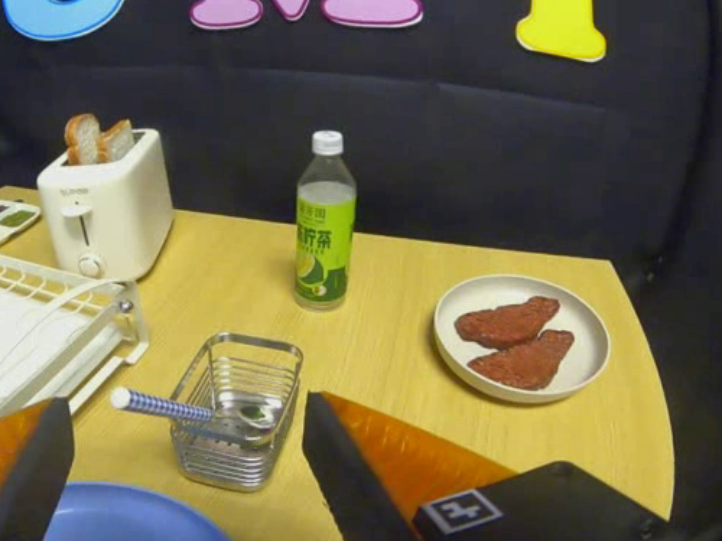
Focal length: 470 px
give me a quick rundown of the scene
A table is set up in front of a black backdrop with colorful shapes along the top. There's a white toaster with bread in it, a drink bottle, a wire basket holding a utensil, and a pale bowl with two brown meat-like pieces. A white rack sits at the left and part of a blue dish shows at the bottom.
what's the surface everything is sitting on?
It's a light wood-look tabletop with a rounded edge on the right.
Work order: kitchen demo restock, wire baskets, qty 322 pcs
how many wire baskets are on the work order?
The work order lists 322 pcs of wire baskets.
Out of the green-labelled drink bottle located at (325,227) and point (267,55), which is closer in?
the green-labelled drink bottle located at (325,227)
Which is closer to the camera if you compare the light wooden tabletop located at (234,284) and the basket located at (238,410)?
the basket
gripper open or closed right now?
The gripper is open, with a wide gap between its two fingers.
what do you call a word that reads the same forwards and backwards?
It's called a palindrome.
